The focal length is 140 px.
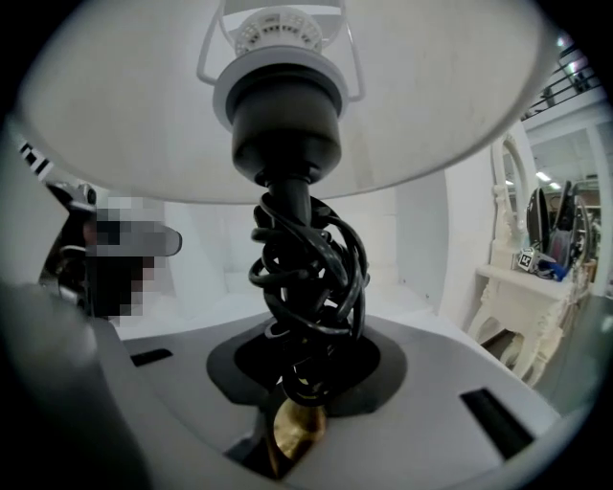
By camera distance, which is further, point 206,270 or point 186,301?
point 206,270

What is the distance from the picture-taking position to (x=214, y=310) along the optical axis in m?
0.41

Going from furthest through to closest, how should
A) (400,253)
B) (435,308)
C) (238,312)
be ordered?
1. (400,253)
2. (238,312)
3. (435,308)

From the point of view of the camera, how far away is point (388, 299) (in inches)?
15.81

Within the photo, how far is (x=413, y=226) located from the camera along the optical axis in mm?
409

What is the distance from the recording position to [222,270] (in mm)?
531

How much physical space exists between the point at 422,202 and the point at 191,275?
28.53 inches

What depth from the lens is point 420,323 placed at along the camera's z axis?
0.27 metres

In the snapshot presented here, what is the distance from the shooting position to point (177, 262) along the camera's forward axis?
0.32 m

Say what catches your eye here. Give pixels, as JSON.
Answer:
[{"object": "slip-prone wound cord", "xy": [321, 274]}, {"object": "table lamp", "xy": [285, 116]}]

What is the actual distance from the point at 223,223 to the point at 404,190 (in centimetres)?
70.3

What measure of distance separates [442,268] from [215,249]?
0.73m

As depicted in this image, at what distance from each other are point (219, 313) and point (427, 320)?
597 millimetres

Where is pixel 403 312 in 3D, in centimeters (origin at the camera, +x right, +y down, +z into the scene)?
(25.3, 18.9, 32.3)

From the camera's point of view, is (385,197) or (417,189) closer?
(417,189)

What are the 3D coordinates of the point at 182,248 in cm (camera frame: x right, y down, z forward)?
(-36.2, 1.9, 33.9)

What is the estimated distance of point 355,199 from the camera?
513 millimetres

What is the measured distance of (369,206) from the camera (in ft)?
1.68
